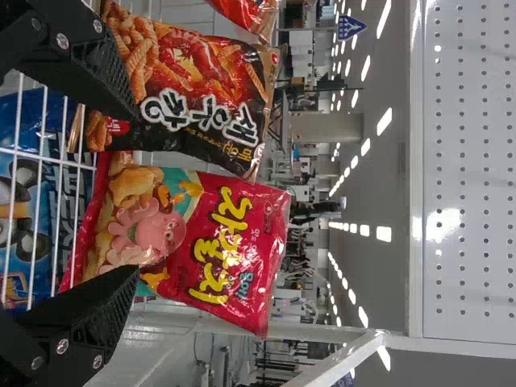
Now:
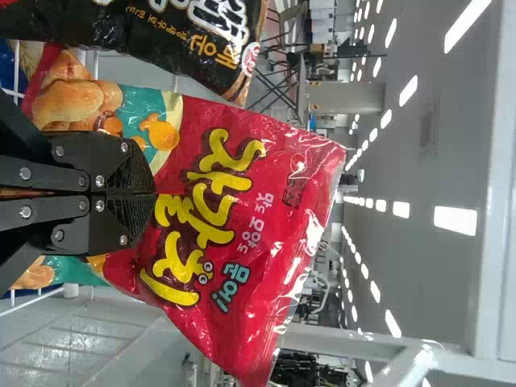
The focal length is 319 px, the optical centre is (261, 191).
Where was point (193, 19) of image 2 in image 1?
[225, 135]
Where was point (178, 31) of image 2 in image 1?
[216, 142]
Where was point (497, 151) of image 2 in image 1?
[411, 210]
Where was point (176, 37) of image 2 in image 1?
[214, 145]
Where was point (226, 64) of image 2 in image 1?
[244, 158]
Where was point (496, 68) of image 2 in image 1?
[407, 160]
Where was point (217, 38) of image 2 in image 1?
[238, 144]
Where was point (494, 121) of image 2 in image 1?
[408, 191]
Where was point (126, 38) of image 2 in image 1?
[183, 145]
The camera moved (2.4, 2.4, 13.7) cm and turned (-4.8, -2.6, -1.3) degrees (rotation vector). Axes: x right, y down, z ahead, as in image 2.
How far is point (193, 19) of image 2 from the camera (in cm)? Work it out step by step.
In image 1: (225, 135)
Lens distortion: small
Corrected for the turn = (225, 135) rotated by (4.8, 2.6, 1.3) degrees = (241, 107)
Disparity in y = 107 − 19 = 88 px
Pixels from centre = 107 − 191 = -84 px
Depth = (focal length × move down − pixels from centre × move ahead) / disparity = (319 × 2.4 − (-84) × 13.7) / 88 = (765.6 − (-1150.8)) / 88 = 1916.4 / 88 = 21.8 cm
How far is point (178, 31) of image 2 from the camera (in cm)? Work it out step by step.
In image 1: (216, 142)
Lens distortion: small
Corrected for the turn = (216, 142) rotated by (4.8, 2.6, 1.3) degrees = (231, 114)
Disparity in y = 114 − 31 = 83 px
Pixels from centre = 114 − 191 = -77 px
Depth = (focal length × move down − pixels from centre × move ahead) / disparity = (319 × 2.4 − (-77) × 13.7) / 83 = (765.6 − (-1054.9)) / 83 = 1820.5 / 83 = 21.9 cm
